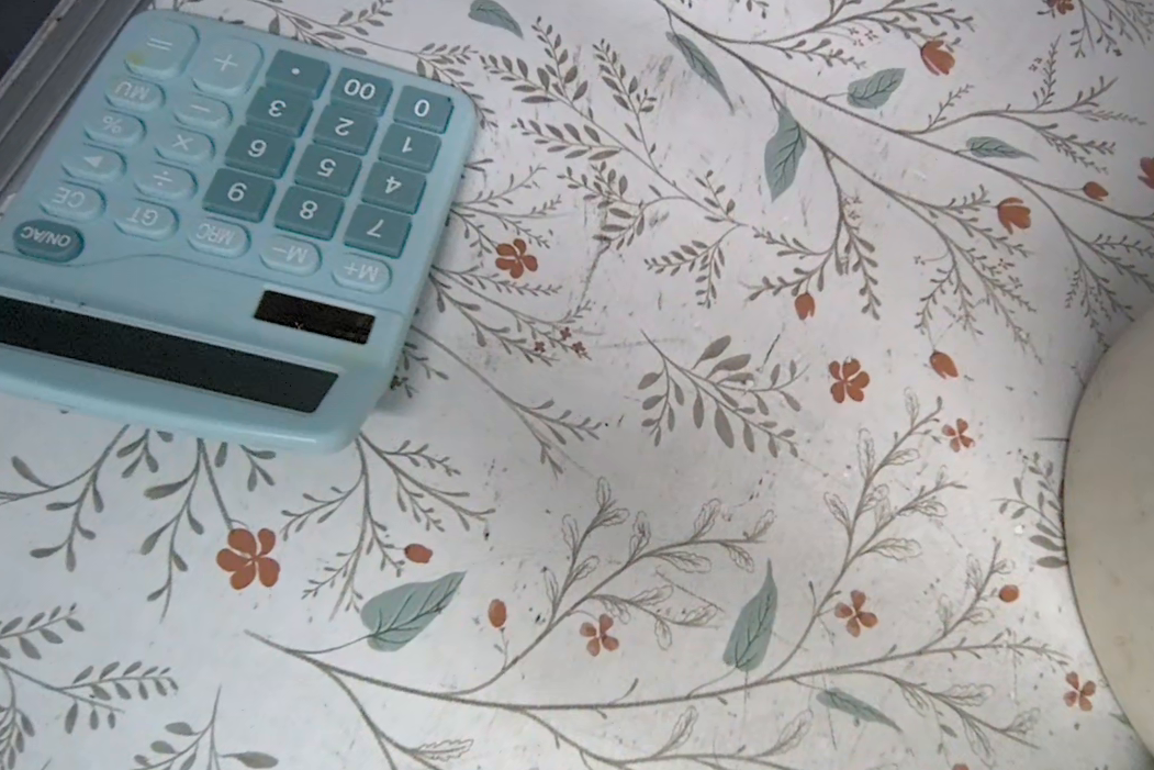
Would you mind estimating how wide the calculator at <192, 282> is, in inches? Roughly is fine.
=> I'd estimate 5 in.
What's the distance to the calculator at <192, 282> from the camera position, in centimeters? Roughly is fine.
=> It's roughly 22 cm from the lens.
